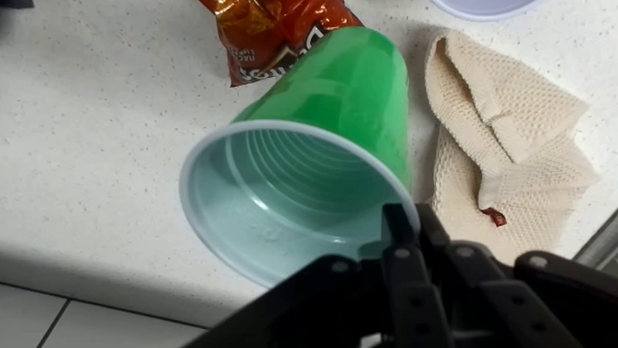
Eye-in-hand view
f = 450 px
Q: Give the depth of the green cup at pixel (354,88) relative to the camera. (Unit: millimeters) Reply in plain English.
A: The z-distance from the camera to the green cup at pixel (354,88) is 159 mm.
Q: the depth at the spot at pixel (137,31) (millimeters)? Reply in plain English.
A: The camera sees the spot at pixel (137,31) at a depth of 411 mm.
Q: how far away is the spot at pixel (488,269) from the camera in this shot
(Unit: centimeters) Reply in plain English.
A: Seen from the camera, the spot at pixel (488,269) lies at a depth of 11.5 cm.
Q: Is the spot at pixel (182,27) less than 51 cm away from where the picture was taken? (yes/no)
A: yes
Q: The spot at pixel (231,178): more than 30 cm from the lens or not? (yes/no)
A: no
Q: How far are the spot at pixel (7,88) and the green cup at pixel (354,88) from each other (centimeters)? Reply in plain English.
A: Between the spot at pixel (7,88) and the green cup at pixel (354,88), the distance is 43.7 cm.
